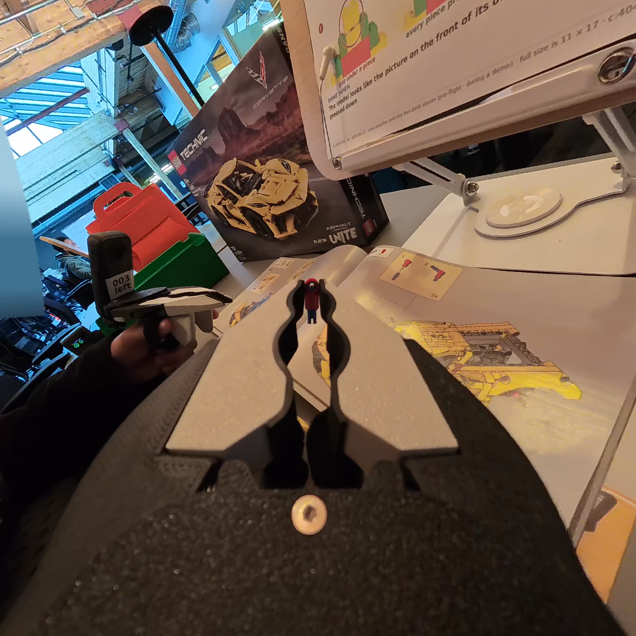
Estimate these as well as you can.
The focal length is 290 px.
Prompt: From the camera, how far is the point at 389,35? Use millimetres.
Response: 207 mm.

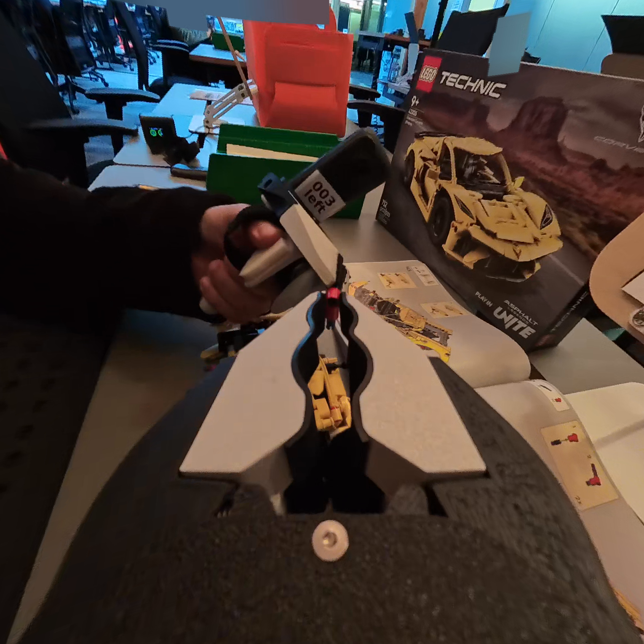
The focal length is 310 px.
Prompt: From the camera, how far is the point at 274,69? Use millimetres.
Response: 892 mm.

